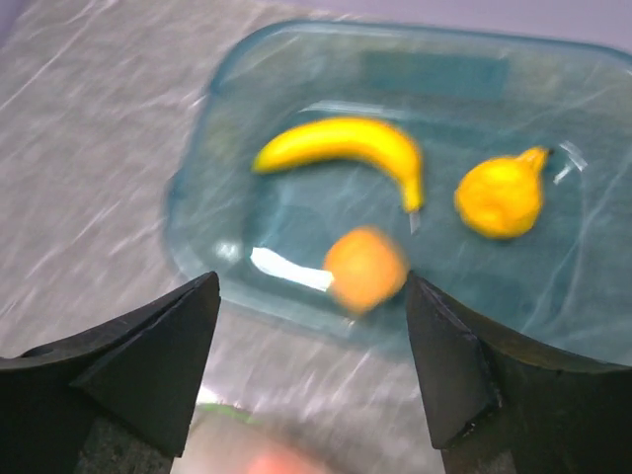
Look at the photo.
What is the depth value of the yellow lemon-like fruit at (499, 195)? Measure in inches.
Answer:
11.5
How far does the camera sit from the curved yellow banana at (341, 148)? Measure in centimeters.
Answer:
35.2
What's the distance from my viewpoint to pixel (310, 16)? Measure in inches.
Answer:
17.1
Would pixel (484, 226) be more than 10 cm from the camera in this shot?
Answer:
Yes
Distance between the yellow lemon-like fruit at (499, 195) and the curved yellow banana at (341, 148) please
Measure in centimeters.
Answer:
14.0
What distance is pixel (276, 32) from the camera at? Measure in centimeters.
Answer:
43.2
